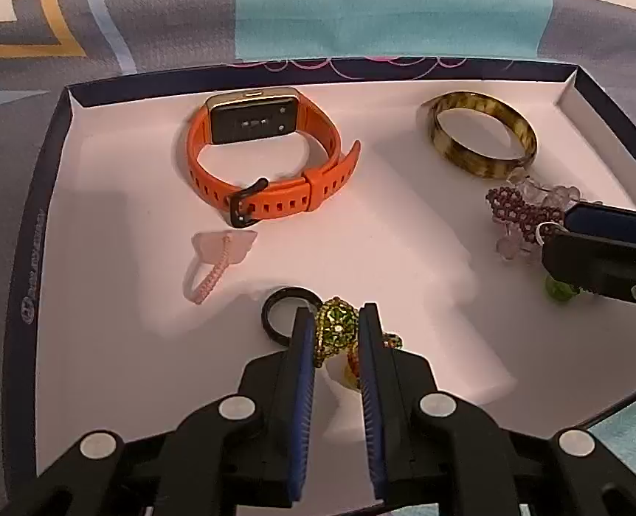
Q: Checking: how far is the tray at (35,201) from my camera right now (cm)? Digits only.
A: 14.2
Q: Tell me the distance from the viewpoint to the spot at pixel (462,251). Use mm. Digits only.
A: 181
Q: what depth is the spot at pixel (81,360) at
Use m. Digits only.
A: 0.137
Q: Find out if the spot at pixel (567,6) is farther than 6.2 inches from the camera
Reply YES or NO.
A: YES
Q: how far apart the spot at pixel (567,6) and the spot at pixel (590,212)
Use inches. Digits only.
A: 10.6
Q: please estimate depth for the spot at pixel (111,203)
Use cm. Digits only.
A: 17.6
